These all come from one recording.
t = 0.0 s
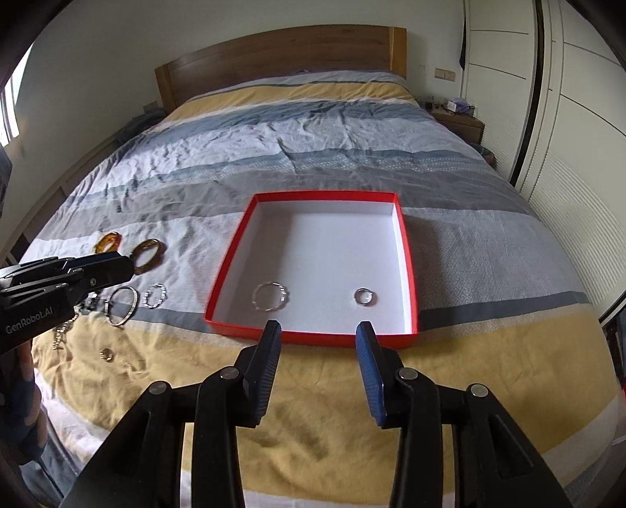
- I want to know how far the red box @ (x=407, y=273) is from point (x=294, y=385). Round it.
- About 16 cm.
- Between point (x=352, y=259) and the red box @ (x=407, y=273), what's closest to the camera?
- The red box @ (x=407, y=273).
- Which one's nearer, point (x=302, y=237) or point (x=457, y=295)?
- Point (x=457, y=295).
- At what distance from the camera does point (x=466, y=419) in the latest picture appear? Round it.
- About 5 cm.
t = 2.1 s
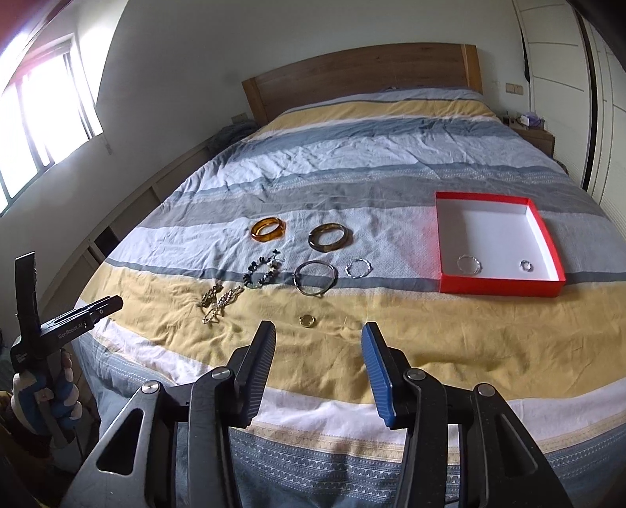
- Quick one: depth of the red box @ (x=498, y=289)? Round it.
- About 25 cm.
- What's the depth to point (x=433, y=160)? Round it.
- About 61 cm.
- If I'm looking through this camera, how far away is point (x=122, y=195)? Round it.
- About 124 cm.
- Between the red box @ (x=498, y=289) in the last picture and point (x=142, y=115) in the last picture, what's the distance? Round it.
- About 210 cm.
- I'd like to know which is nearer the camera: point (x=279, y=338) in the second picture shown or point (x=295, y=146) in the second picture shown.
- Point (x=279, y=338) in the second picture shown.
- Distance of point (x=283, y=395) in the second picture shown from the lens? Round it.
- About 25 cm.
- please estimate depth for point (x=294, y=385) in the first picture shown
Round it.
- About 20 cm.
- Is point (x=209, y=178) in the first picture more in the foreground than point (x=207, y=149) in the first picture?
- Yes.
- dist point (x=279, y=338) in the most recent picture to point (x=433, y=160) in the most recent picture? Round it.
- About 63 cm.
